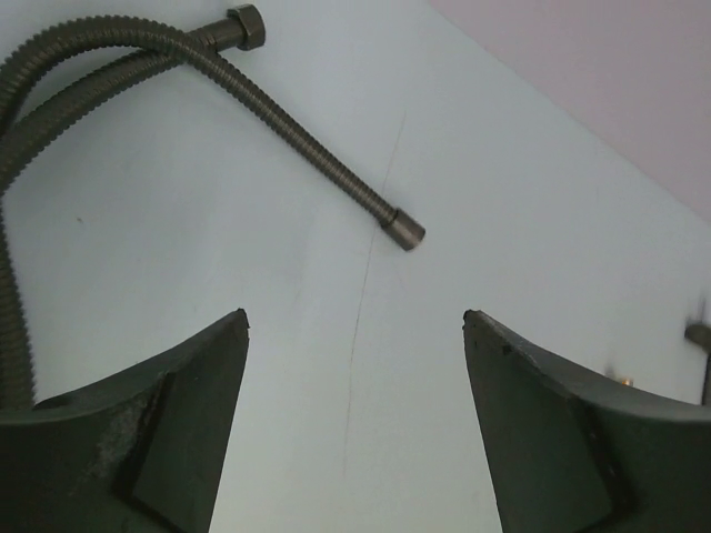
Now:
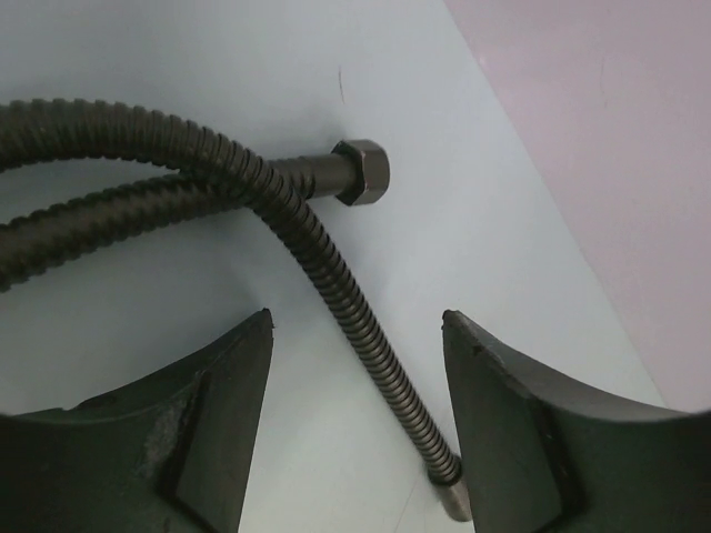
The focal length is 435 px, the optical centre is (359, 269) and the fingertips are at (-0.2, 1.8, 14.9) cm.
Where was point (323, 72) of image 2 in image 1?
out of view
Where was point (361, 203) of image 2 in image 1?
[254, 46]
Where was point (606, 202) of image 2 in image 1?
out of view
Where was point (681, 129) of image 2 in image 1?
out of view
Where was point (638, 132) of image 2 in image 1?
out of view
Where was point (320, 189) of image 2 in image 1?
[223, 44]
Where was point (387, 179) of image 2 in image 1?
[261, 24]
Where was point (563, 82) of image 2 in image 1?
out of view
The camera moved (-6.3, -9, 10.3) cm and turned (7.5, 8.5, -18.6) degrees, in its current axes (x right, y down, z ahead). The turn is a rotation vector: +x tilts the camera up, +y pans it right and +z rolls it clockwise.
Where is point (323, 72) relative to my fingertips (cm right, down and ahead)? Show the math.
In image 1: out of view, so can't triangulate
Depth by eye ≈ 16.3 cm
Right of the camera = (x - centre x) * depth / focal length = (323 - 359) * 16.3 / 435 = -1.3 cm
Down from the camera = (y - centre y) * depth / focal length = (72 - 269) * 16.3 / 435 = -7.4 cm
From the fingertips = (right, down, depth) - fingertips = (-1.3, -7.4, 16.3) - (-0.2, 1.8, 14.9) = (-1.1, -9.2, 1.4) cm
Is that point where the fingertips would close? no
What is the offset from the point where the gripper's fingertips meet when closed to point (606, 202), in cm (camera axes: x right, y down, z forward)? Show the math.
In image 1: out of view, so can't triangulate
Depth by eye ≈ 25.7 cm
Right of the camera = (x - centre x) * depth / focal length = (606 - 359) * 25.7 / 435 = 14.6 cm
Down from the camera = (y - centre y) * depth / focal length = (202 - 269) * 25.7 / 435 = -4.0 cm
From the fingertips = (right, down, depth) - fingertips = (14.6, -4.0, 25.7) - (-0.2, 1.8, 14.9) = (14.8, -5.8, 10.8) cm
Is that point where the fingertips would close? no
